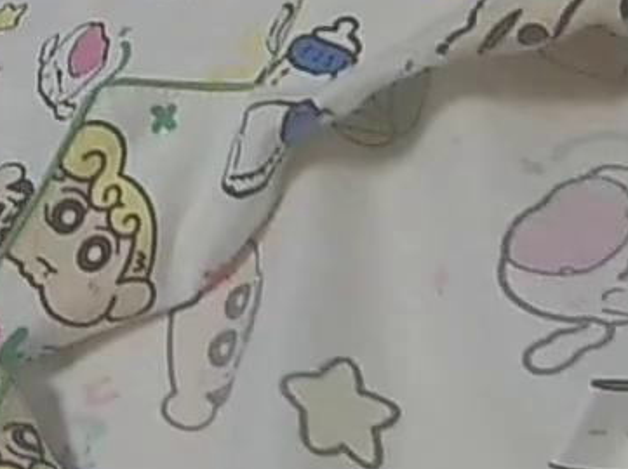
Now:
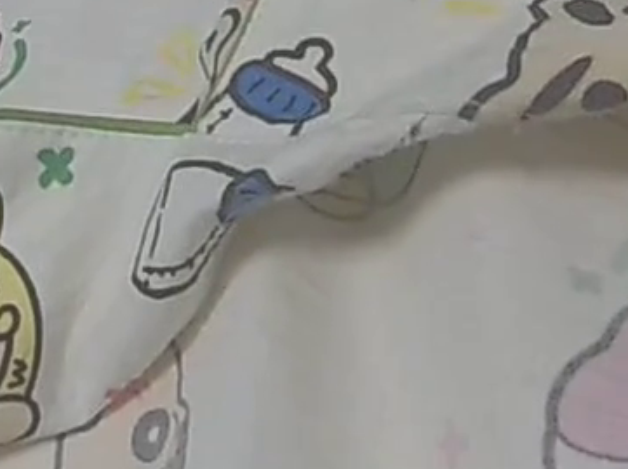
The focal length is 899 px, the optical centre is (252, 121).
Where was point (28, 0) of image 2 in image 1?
[128, 13]
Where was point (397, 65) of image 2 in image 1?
[400, 28]
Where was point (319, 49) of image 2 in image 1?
[348, 24]
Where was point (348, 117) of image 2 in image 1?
[368, 63]
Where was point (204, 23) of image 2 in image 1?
[267, 17]
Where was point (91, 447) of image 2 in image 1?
[194, 315]
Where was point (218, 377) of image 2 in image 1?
[282, 255]
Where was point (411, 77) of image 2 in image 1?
[409, 35]
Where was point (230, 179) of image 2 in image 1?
[288, 108]
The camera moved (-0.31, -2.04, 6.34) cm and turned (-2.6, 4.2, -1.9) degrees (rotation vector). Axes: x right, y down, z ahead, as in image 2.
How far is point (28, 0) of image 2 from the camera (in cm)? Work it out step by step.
In image 1: (128, 13)
Lens distortion: small
Without the rotation = (128, 13) rotated by (2.6, -4.2, 1.9) degrees = (63, -36)
Shift in y = -36 - 0 = -36 px
Pixels from centre = -36 - 121 = -157 px
Depth = (focal length · move down - pixels from centre · move ahead) / shift = (899 · (-2.04) - (-157) · 6.34) / (-36) = (-1833.96 - (-995.38)) / (-36) = -838.58 / (-36) = 23.3 cm
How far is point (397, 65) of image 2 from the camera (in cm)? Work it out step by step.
In image 1: (400, 28)
Lens distortion: small
Without the rotation = (400, 28) rotated by (2.6, -4.2, 1.9) degrees = (337, -9)
Shift in y = -9 - 65 = -74 px
Pixels from centre = -9 - 121 = -130 px
Depth = (focal length · move down - pixels from centre · move ahead) / shift = (899 · (-2.04) - (-130) · 6.34) / (-74) = (-1833.96 - (-824.2)) / (-74) = -1009.76 / (-74) = 13.6 cm
